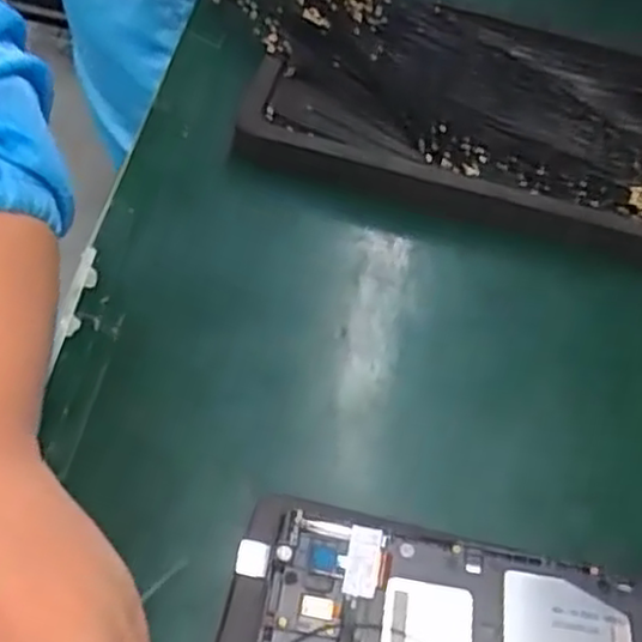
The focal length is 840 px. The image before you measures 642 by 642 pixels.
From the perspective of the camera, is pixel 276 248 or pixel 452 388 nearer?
pixel 452 388

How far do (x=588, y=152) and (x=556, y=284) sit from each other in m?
0.089

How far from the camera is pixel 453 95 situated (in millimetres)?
432

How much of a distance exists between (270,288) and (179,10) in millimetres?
586

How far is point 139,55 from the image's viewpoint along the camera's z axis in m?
0.854

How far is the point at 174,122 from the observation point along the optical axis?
0.424m

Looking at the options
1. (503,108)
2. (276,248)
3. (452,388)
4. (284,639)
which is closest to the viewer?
(284,639)

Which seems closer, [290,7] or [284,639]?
[284,639]

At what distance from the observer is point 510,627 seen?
0.264m

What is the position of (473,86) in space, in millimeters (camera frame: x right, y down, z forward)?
(80, -123, 441)

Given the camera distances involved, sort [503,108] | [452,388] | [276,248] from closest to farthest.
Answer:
[452,388]
[276,248]
[503,108]

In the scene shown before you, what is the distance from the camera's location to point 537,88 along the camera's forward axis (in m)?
0.450

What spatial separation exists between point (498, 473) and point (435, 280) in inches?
3.92

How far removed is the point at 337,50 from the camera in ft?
1.443

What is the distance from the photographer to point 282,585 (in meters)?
0.266

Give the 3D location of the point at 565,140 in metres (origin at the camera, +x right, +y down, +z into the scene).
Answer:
(0.125, -0.092, 0.426)

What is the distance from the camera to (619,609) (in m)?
0.272

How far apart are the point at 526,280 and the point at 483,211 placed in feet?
0.135

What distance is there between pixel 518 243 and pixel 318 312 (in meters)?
0.108

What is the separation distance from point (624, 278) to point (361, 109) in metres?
0.154

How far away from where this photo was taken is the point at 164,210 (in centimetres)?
38.1

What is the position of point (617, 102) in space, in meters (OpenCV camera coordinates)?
(0.159, -0.118, 0.449)

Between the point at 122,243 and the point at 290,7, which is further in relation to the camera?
the point at 290,7
